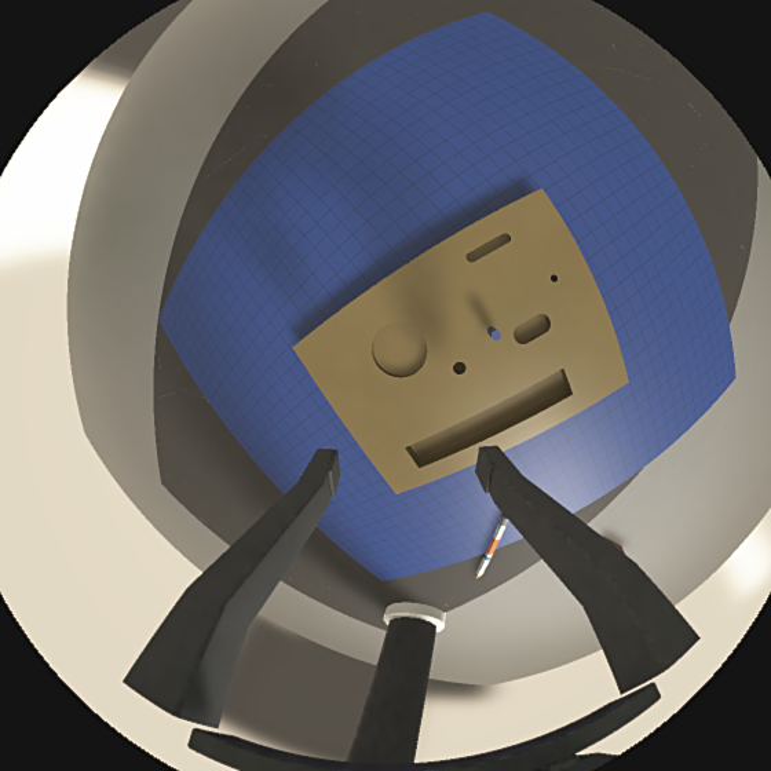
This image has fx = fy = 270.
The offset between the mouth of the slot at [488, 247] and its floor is 5 millimeters.
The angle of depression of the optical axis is 66 degrees.
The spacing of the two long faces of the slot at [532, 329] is 12 millimeters.
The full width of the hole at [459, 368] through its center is 8 millimeters.
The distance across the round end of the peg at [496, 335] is 5 millimeters.
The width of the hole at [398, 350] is 36 millimeters.
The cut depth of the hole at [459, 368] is 8 millimeters.
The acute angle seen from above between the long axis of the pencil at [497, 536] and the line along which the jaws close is 88 degrees.
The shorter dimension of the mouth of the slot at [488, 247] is 7 millimeters.
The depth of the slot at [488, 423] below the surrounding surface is 10 millimeters.
